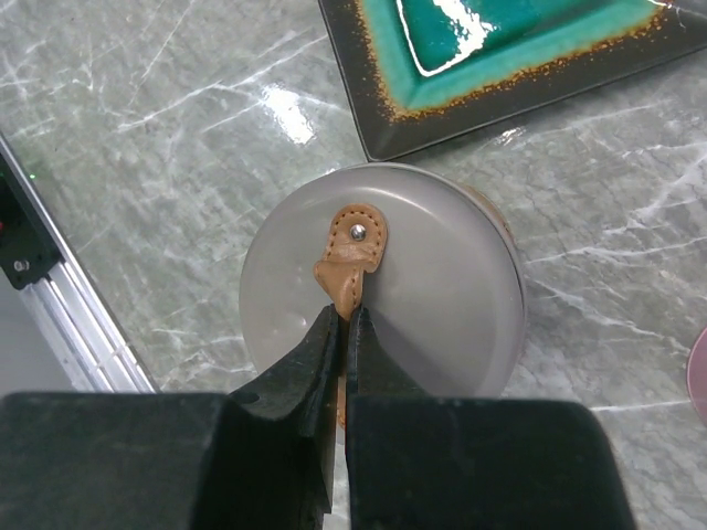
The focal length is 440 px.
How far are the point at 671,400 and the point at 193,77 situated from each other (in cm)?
41.0

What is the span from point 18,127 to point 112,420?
513mm

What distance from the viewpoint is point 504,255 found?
0.142 meters

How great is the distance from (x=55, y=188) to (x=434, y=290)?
0.422 meters

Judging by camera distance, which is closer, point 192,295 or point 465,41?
point 465,41

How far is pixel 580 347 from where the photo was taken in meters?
0.283

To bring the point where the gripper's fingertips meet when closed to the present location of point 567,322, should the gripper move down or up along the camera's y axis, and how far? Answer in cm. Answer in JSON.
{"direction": "down", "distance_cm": 2.1}

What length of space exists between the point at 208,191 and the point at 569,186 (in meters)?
0.270

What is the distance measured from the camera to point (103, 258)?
1.327ft

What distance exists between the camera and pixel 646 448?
28.0cm

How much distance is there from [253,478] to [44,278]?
1.621 ft

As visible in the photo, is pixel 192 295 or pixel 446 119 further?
pixel 192 295

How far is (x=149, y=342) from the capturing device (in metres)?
0.402

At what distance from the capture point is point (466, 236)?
13.9 cm

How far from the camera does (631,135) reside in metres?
0.256

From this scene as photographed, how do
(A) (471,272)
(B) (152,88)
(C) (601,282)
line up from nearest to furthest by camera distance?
(A) (471,272) → (C) (601,282) → (B) (152,88)

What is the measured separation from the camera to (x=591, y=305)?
0.277 m

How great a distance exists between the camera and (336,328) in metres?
0.120

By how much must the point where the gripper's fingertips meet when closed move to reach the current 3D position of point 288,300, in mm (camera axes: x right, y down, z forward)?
(-20, -5, 5)

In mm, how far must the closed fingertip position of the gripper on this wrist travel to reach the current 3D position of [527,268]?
179

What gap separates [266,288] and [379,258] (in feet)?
0.143

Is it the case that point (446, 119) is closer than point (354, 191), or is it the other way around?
point (354, 191)

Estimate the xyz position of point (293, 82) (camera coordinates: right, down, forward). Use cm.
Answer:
(-5.0, -13.2, 31.8)

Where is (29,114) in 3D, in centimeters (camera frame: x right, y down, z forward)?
(-31.4, -14.0, 40.7)

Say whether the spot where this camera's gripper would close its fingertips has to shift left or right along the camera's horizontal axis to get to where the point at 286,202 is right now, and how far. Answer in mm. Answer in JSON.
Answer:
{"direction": "left", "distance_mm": 21}

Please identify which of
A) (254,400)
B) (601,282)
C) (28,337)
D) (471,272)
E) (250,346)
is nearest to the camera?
(254,400)

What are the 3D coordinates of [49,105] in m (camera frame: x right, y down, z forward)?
(-0.289, -0.145, 0.397)
